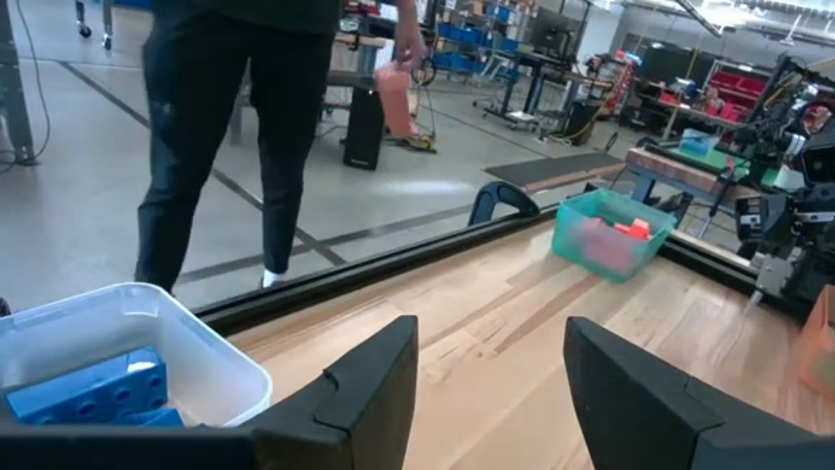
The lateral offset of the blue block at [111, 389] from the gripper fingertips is 7.4 inches left.
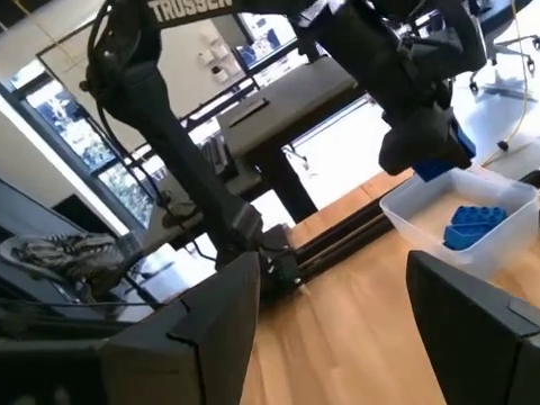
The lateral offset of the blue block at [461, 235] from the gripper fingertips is 7.6 inches right.
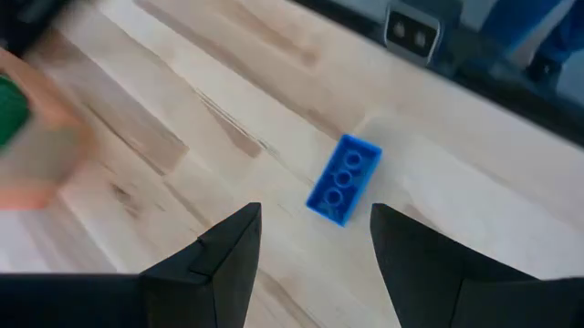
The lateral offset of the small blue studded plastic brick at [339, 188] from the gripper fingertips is 1.0 inches right.
